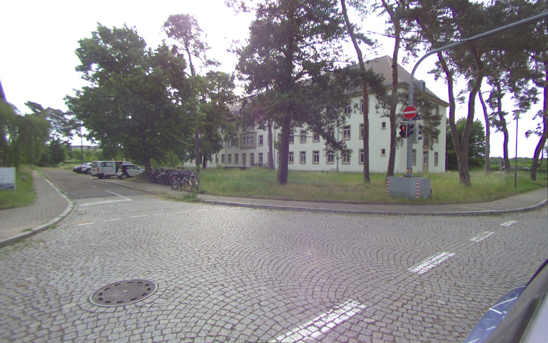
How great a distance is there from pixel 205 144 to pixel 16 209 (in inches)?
1586

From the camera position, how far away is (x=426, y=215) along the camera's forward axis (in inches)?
383

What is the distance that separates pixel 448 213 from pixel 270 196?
692 cm

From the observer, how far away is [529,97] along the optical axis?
3694cm

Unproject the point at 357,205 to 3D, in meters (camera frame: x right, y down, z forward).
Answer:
(3.39, 1.40, 11.06)

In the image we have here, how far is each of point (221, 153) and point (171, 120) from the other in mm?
44629

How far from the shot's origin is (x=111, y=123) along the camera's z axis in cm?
2138

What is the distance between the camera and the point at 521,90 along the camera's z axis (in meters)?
35.8

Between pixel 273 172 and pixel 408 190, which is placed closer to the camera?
pixel 408 190

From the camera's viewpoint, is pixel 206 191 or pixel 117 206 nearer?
pixel 117 206

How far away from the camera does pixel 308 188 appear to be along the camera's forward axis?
1552 centimetres

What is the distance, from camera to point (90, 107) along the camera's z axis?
2094 centimetres

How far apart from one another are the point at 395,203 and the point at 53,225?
1157cm

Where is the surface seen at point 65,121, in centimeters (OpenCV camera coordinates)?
(-5611, -1216, 7764)

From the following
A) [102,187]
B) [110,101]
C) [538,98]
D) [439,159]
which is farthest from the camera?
[439,159]

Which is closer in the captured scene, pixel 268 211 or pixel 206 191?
pixel 268 211

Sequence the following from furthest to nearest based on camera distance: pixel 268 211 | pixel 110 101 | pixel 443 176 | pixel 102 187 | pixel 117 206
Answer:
pixel 110 101 → pixel 443 176 → pixel 102 187 → pixel 117 206 → pixel 268 211

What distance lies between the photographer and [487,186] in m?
15.7

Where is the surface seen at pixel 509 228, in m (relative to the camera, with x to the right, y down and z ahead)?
(6.02, 1.47, 7.13)

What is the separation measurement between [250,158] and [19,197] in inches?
1991

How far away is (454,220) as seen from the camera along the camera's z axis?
27.4 feet

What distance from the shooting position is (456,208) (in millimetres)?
10681

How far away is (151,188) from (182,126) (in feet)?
30.6
